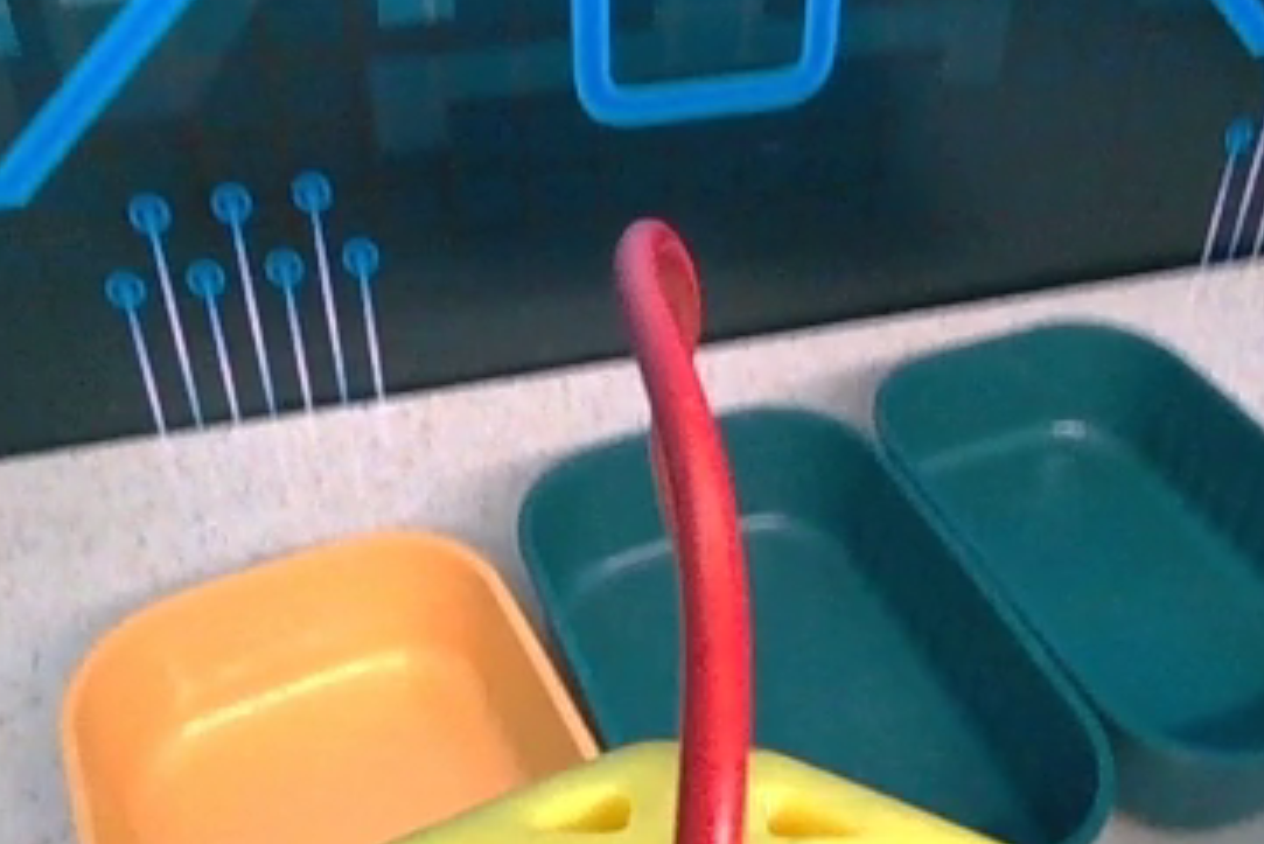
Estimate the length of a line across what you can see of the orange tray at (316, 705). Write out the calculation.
Real span ≈ 16.4 cm
Edges: (73, 826), (518, 610)
Apparent span = √((518 − 73)² + (826 − 610)²) = 495 px
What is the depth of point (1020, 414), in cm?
68.4
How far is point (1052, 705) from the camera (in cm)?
49.4
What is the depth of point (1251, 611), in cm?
60.3
